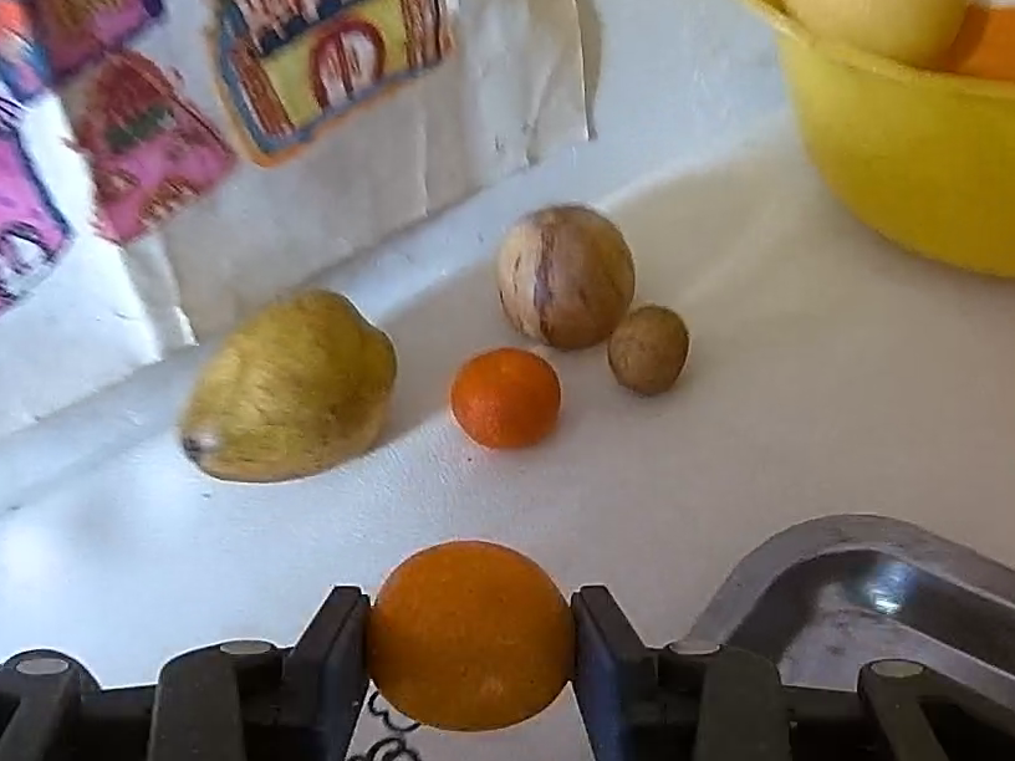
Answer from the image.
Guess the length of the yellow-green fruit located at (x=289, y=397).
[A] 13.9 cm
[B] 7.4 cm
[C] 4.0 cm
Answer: B
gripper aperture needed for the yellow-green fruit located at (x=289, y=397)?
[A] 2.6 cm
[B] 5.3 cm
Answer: B
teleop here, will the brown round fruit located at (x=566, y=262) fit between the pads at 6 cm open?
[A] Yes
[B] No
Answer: A
